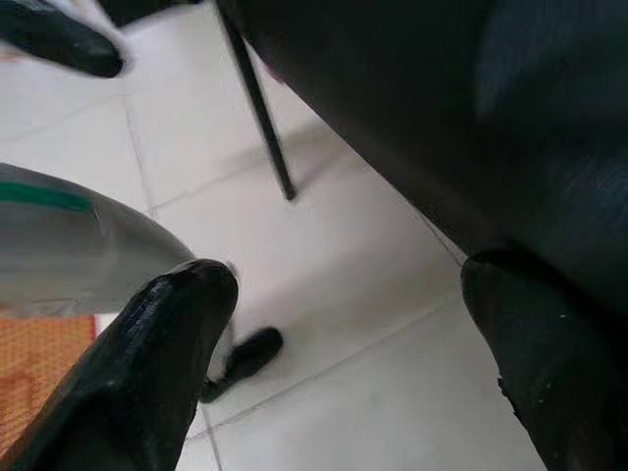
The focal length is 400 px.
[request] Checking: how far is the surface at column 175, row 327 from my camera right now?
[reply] 7.1 centimetres
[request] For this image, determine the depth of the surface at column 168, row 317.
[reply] 7.0 centimetres
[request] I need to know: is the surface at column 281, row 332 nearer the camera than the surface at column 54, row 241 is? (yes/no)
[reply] no
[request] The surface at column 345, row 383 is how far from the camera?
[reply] 69.3 centimetres
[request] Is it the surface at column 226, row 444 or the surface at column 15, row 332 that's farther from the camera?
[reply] the surface at column 15, row 332
